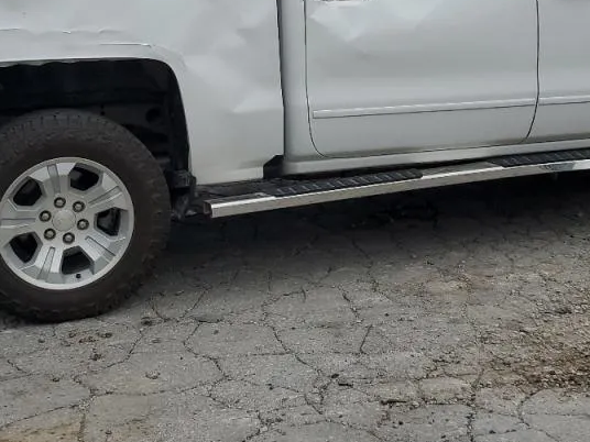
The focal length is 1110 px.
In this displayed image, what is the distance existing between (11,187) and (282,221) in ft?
6.55

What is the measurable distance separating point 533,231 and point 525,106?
0.85 m

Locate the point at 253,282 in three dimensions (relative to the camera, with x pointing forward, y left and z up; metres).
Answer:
(5.10, 0.19, -0.27)

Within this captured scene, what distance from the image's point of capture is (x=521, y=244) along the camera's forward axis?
17.9 feet

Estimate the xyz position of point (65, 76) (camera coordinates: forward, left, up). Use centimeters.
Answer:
(457, 95, 60)

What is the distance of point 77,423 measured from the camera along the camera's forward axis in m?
3.74

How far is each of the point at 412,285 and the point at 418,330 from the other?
53 centimetres

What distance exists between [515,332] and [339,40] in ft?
4.62

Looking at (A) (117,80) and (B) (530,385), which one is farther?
(A) (117,80)

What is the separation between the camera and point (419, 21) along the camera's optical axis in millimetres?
4796

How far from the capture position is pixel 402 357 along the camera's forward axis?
4198 mm

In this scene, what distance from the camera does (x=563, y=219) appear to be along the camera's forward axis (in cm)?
585

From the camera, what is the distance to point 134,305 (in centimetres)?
481

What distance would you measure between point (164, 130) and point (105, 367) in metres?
1.14

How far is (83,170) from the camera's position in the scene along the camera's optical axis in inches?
176

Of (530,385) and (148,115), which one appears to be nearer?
(530,385)

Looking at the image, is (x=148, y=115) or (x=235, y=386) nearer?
(x=235, y=386)

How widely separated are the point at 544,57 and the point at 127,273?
211 cm

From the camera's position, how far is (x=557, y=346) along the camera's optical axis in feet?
14.0

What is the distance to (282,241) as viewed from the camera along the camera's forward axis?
18.6 feet

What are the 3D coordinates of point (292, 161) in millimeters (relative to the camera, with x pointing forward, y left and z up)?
(4834, 12, 263)
